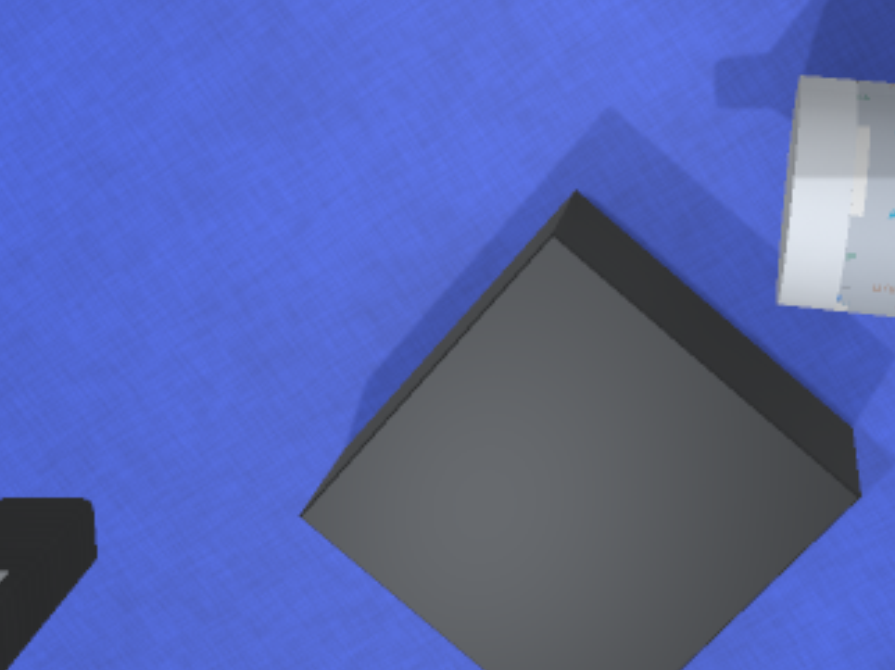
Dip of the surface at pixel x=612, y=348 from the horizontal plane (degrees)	0
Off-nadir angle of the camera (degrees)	23
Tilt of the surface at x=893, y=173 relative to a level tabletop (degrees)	26
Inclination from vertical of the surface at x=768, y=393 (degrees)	0
